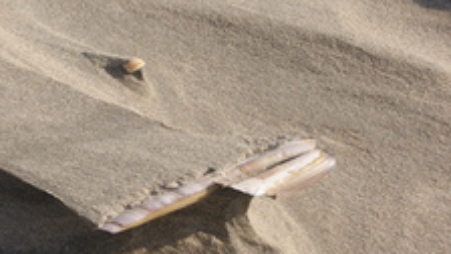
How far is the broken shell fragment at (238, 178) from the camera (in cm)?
94.7
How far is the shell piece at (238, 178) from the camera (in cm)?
94.7
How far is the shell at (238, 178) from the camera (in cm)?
94.7
